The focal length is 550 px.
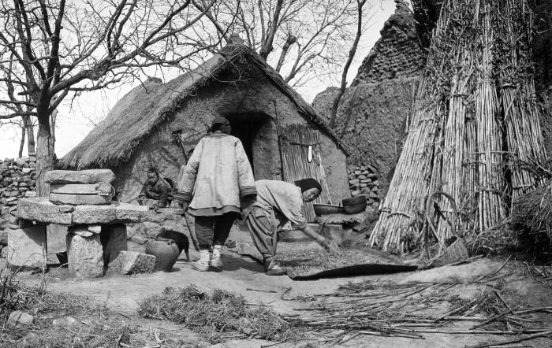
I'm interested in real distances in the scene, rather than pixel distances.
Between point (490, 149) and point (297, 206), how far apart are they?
2308mm

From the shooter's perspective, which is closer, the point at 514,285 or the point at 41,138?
the point at 514,285

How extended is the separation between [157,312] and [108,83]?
579 cm

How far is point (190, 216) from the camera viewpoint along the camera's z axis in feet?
26.8

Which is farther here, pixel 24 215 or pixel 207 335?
pixel 24 215

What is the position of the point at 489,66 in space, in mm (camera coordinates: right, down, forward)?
(2581, -1302, 6703)

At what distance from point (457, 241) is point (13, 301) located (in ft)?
13.6

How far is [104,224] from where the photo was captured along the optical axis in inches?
219

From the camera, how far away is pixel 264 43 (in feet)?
51.5

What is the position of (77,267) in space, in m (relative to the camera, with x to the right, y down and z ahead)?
(-1.80, 0.85, 5.02)

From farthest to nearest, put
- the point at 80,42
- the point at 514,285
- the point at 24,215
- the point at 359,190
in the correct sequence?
the point at 359,190 > the point at 80,42 > the point at 24,215 > the point at 514,285

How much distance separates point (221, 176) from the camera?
583cm

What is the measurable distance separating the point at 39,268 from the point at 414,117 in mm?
4856

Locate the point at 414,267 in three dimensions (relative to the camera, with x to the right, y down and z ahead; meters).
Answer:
(1.37, 0.92, 5.48)

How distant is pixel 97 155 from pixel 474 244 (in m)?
5.66

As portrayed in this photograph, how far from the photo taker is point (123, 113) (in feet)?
35.9

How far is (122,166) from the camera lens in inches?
327

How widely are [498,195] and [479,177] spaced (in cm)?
30

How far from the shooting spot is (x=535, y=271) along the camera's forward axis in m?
4.61

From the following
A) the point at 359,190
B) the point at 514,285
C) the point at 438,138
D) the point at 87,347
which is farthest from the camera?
the point at 359,190

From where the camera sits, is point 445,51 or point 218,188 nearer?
point 218,188

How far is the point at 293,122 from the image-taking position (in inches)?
395

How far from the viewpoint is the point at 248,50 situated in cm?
900
